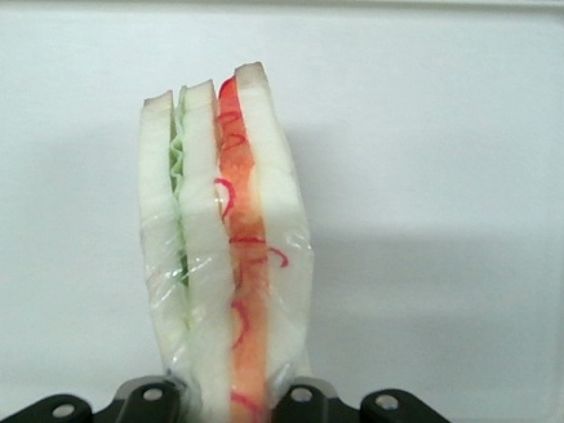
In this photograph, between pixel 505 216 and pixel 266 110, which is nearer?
pixel 266 110

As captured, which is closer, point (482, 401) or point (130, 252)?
point (130, 252)

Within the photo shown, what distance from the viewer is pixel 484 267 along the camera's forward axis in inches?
11.75

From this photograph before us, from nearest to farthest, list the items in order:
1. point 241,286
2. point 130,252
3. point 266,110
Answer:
point 241,286, point 266,110, point 130,252

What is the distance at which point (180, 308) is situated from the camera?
0.429 ft

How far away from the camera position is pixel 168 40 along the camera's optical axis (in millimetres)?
273

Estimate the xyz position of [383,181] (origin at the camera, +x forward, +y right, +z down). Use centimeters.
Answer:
(28.9, 5.8, -1.8)

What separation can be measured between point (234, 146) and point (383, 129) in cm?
15.9

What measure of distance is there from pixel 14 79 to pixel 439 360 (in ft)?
0.969

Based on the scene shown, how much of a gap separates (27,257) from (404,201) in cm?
22.1

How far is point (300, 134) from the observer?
0.283m

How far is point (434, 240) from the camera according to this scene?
0.968 feet

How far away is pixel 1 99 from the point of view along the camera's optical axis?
27.4 centimetres

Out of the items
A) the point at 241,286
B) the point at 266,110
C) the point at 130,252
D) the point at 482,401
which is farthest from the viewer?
the point at 482,401

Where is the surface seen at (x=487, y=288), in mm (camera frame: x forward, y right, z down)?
(300, 121, 45)

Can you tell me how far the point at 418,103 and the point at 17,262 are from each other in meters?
0.249

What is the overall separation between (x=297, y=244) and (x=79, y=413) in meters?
0.066

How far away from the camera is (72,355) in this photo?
0.972ft

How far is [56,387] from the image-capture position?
0.299 metres

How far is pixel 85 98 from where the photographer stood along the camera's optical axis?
27.6 centimetres

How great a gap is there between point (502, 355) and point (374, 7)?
218 millimetres

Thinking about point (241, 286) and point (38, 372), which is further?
point (38, 372)

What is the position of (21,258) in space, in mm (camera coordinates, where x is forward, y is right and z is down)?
(287, -152, 27)
